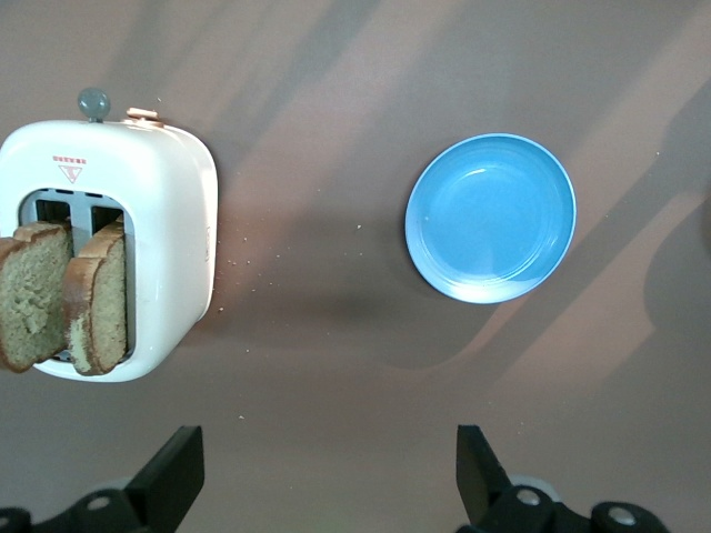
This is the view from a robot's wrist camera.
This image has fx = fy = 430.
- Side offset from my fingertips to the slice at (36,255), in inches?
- 9.1in to the left
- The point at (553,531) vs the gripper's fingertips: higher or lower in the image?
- lower
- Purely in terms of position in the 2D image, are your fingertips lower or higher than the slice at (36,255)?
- lower
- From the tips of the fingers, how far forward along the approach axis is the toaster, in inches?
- 6.8in
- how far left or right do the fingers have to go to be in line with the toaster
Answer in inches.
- 7.6in to the left
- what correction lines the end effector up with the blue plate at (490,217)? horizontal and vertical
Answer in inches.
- 6.6in to the right; 3.8in up
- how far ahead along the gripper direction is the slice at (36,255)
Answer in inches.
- 6.2in
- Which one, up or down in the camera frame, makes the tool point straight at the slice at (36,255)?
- up
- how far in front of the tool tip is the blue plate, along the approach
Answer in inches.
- 14.2in
